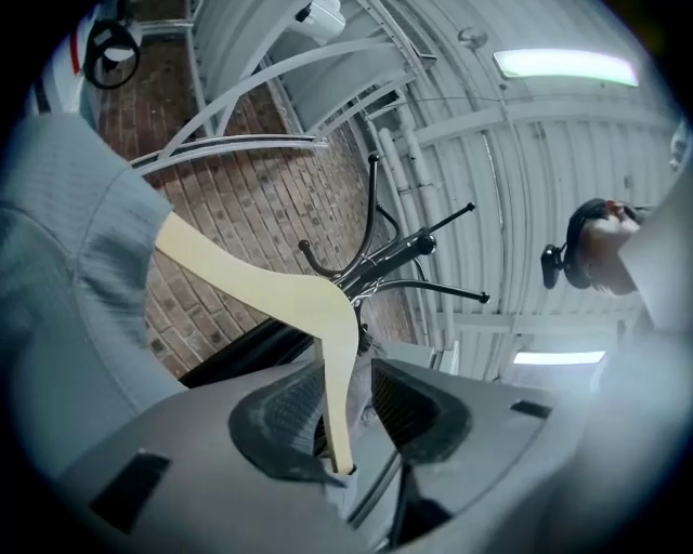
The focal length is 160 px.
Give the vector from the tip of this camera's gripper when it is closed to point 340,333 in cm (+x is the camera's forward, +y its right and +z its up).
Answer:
(2.7, -1.5, 0.6)

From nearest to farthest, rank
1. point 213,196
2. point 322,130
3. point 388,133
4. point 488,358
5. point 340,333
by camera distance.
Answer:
point 340,333 < point 213,196 < point 322,130 < point 388,133 < point 488,358

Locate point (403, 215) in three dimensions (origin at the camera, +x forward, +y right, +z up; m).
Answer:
(1.187, 0.422, 0.494)

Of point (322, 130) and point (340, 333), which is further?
point (322, 130)

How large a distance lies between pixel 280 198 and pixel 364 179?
0.778 meters

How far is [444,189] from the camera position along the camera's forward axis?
4.056 feet

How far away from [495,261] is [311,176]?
1.737m

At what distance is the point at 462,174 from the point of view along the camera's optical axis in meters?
1.079

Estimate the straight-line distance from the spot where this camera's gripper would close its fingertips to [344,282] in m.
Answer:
0.133

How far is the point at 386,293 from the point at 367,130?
1438 mm

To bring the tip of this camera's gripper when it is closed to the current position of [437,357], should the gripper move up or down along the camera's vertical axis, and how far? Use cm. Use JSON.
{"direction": "down", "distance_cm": 15.3}

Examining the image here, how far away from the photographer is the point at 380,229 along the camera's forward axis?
4.265ft

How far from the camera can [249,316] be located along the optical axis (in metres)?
0.560

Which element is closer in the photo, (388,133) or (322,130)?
(322,130)

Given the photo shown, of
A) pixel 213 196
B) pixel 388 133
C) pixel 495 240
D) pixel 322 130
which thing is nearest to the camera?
pixel 213 196

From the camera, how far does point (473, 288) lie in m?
1.540

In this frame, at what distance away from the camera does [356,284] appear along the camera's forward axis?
0.238 meters

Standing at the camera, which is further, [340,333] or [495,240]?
[495,240]

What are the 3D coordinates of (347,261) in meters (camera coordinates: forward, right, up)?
(0.978, -0.012, 0.108)

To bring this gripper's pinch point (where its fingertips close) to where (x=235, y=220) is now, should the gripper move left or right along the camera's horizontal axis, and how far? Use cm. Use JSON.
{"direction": "left", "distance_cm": 43.3}

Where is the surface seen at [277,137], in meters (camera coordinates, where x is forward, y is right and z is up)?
(0.528, -0.300, 0.598)

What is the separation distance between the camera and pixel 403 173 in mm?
1025

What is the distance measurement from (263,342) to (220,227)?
55.1cm

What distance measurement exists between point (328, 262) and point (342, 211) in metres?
0.348

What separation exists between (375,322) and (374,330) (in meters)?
0.058

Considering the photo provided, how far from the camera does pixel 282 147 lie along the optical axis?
63.9 centimetres

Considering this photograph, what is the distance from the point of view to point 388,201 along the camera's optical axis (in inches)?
51.05
